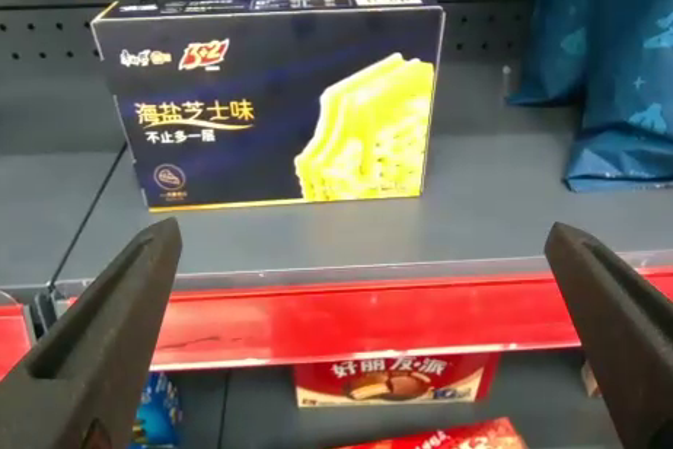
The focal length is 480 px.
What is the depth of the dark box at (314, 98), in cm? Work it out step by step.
Physical size: about 15.6 cm
Endpoints: (116, 107), (433, 93)
Size in pixels = sqrt((433 - 116)^2 + (107 - 93)^2) = 317 px
Distance from the camera = focal length * physical size / size in pixels = 480 * 15.6 / 317 = 23.6 cm
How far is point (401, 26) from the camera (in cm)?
21.5
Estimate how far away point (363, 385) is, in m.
0.604
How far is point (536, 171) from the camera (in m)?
0.293
